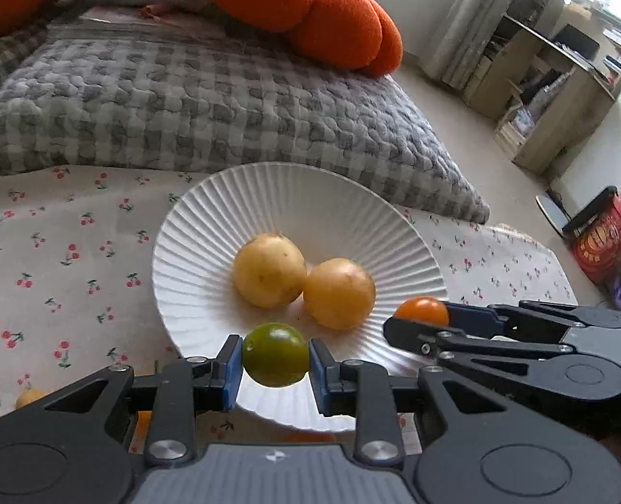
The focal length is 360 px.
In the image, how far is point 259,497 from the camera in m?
0.047

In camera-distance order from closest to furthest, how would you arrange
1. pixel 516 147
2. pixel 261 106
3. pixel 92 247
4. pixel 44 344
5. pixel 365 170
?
pixel 44 344, pixel 92 247, pixel 261 106, pixel 365 170, pixel 516 147

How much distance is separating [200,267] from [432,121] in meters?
1.712

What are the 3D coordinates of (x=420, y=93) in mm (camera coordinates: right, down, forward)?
(645, -907, 1858)

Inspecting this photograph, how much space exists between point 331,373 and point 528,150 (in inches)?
81.24

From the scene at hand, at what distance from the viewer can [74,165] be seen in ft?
0.876

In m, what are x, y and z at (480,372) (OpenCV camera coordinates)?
(0.068, 0.046, 0.124)

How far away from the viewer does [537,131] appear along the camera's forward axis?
1.570 meters

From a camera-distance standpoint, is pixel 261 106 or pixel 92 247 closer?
pixel 92 247

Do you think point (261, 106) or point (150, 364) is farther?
point (261, 106)

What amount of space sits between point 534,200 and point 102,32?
6.110ft

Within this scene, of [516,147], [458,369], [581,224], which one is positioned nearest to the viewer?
[458,369]

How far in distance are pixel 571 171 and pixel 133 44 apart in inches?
84.05

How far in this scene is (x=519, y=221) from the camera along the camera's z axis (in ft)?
4.411

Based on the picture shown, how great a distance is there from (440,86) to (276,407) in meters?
2.450

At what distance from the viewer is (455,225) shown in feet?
1.333

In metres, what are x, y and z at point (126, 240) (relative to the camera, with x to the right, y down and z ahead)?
(-0.140, -0.010, 0.249)

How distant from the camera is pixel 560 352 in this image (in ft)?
0.429

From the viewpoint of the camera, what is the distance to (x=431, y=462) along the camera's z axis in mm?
54

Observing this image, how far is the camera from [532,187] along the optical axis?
64.88 inches

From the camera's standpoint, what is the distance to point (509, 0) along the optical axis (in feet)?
5.119

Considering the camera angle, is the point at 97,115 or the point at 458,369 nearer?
the point at 458,369

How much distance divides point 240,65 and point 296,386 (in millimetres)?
320
